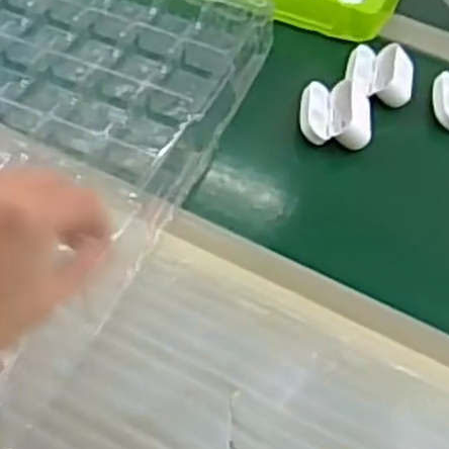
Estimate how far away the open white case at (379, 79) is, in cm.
67.8
